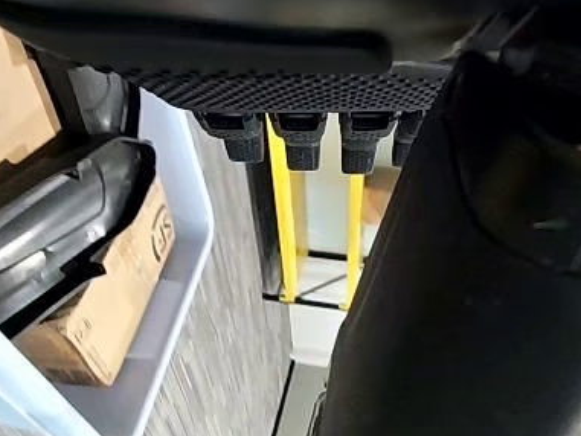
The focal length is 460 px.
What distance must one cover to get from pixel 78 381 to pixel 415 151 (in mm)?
635

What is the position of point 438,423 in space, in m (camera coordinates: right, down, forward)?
(0.022, 0.031, 0.069)

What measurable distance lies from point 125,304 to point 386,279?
0.617 meters

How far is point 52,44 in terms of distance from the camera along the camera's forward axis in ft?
0.205

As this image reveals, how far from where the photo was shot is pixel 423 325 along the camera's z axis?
6.3cm

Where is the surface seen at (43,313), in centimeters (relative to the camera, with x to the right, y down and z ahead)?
(-24.4, 9.4, 49.3)

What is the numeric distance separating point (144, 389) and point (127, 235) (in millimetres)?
195

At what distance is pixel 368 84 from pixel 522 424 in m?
0.062

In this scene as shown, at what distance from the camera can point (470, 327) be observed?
0.060m

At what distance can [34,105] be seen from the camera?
19.77 inches

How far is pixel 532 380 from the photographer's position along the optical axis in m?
0.060

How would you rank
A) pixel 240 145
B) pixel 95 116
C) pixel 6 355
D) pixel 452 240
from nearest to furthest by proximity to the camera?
1. pixel 452 240
2. pixel 240 145
3. pixel 6 355
4. pixel 95 116

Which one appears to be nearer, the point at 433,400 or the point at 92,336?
the point at 433,400

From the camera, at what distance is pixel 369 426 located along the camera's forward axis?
7.4cm

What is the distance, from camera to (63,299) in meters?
0.513

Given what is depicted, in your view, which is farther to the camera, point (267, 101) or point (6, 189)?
point (6, 189)

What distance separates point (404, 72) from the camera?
0.265ft

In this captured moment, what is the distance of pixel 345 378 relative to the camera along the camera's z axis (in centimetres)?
7.8

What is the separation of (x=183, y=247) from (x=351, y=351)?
71.6cm

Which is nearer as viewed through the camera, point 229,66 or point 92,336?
point 229,66

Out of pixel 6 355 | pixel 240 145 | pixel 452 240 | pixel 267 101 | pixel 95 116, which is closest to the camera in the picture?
pixel 452 240

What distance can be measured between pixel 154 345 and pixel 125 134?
281 mm

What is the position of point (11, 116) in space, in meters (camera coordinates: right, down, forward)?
(-0.271, -0.100, 0.479)
